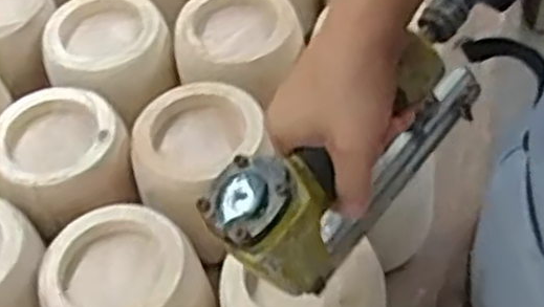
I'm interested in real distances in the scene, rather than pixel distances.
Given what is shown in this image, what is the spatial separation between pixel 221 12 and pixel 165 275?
30.7 centimetres

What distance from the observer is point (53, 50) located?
0.801 m

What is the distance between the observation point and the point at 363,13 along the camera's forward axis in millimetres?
479

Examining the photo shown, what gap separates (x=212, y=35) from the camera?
2.677ft

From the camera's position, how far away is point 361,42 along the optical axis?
1.579 ft

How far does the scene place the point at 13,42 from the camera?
82.4cm

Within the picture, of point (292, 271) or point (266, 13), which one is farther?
point (266, 13)

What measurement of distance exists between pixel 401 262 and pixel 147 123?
0.881ft

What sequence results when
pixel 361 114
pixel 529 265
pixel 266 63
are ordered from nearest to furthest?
pixel 529 265 < pixel 361 114 < pixel 266 63

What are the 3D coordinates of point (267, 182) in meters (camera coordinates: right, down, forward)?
(-0.003, 0.018, 0.485)

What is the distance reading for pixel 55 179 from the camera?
70.1 centimetres

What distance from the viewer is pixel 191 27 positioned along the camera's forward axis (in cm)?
79.0

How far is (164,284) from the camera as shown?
632 millimetres

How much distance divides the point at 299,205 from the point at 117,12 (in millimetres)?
433

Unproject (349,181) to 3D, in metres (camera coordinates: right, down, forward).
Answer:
(0.049, 0.018, 0.504)

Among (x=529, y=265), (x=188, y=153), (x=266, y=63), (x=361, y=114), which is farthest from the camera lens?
(x=266, y=63)

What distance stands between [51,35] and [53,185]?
188 millimetres

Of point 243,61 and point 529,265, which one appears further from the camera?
point 243,61

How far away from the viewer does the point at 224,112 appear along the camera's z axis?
0.741 meters

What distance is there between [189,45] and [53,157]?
171mm

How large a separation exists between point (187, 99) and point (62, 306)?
231 mm

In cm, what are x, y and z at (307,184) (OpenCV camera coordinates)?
(2.2, 2.0, 49.6)

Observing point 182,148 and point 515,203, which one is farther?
point 182,148
